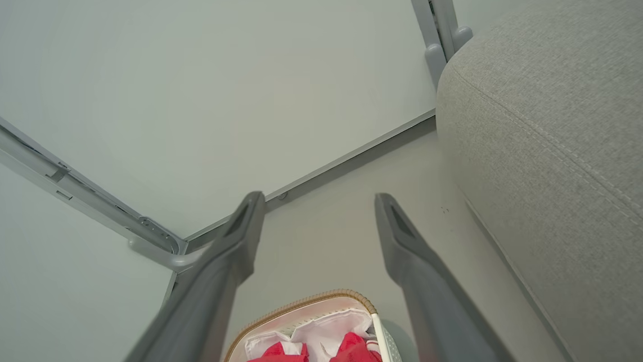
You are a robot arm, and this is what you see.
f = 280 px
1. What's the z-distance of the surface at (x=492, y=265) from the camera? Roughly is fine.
19 in
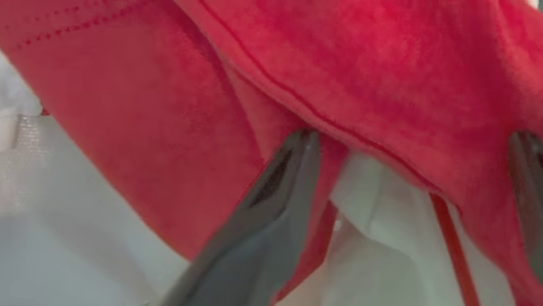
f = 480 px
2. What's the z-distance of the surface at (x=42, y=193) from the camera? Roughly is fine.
8 in
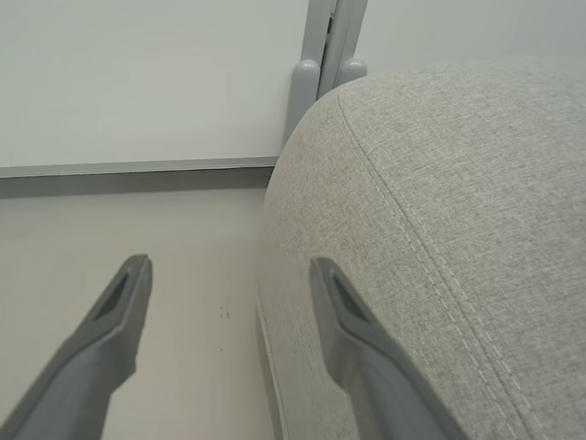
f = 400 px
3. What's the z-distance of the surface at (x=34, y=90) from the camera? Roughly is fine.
19 in
